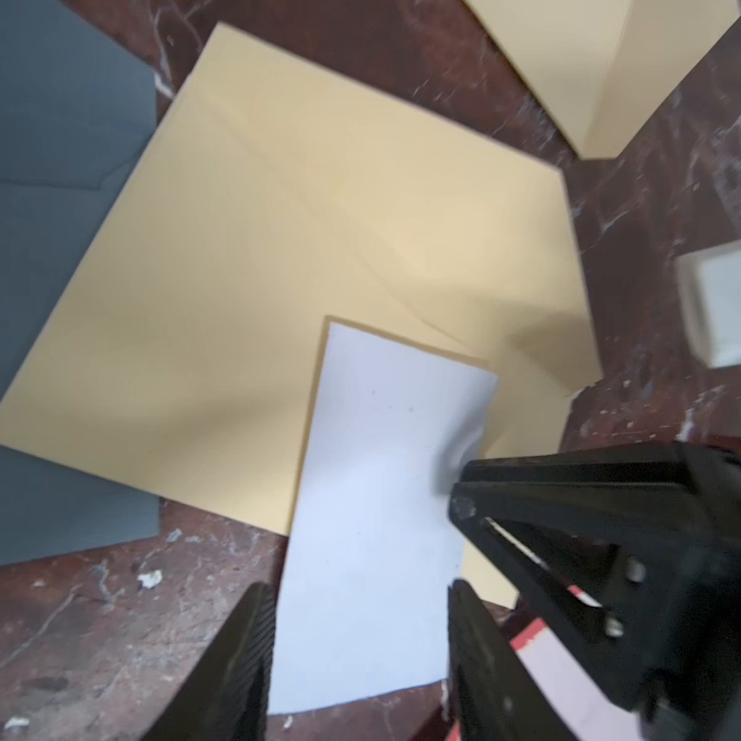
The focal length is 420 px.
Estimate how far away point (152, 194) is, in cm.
12.2
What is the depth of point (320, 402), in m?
0.150
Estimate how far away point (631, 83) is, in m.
0.233
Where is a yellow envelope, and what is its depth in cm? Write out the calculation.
Pixel: (310, 204)
Opposite edges: (241, 520), (419, 110)
Size in the image = √((419 - 241)² + (520 - 110)²) = 447 px
True size ≈ 15.7 cm
Distance from the camera = focal length × true size / size in the image = 420 × 15.7 / 447 = 14.8 cm
